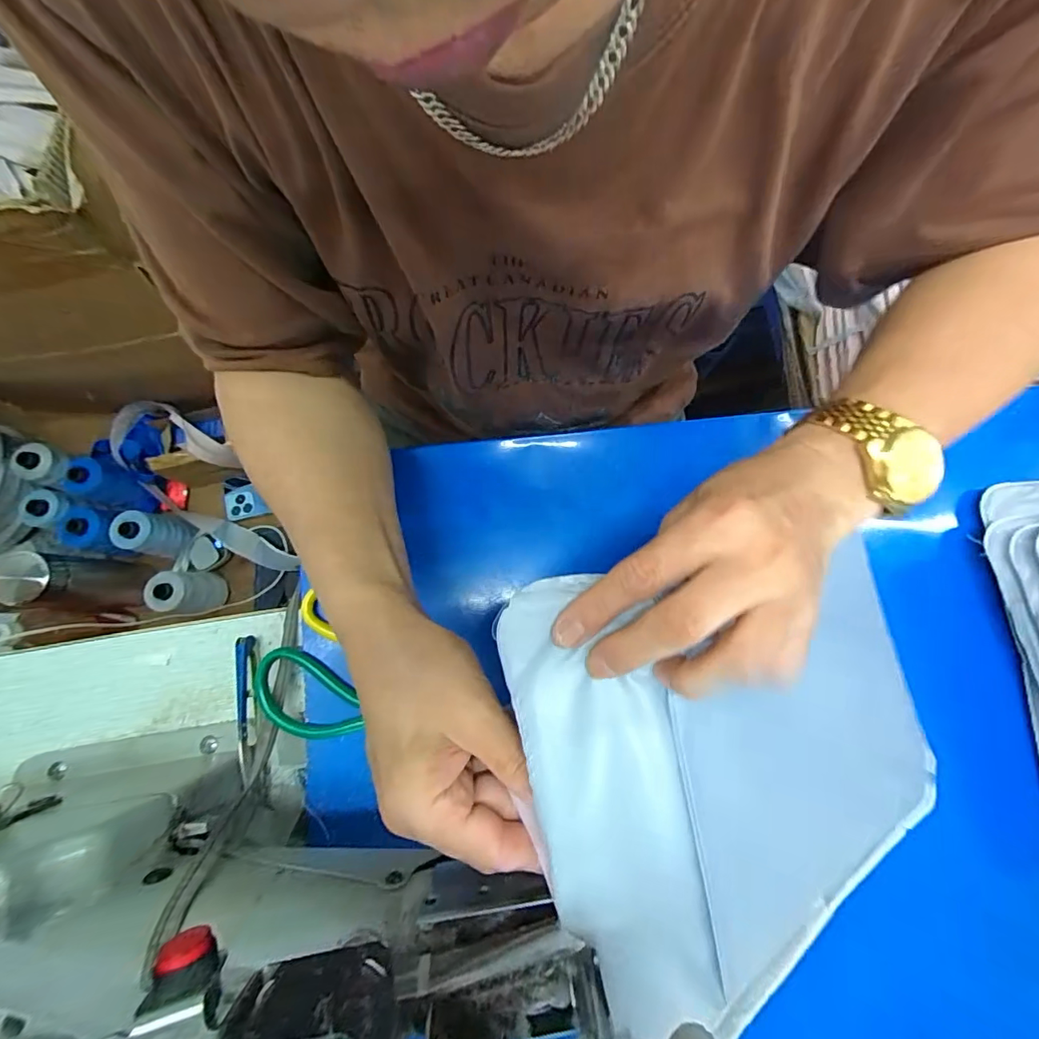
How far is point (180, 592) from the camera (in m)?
0.703
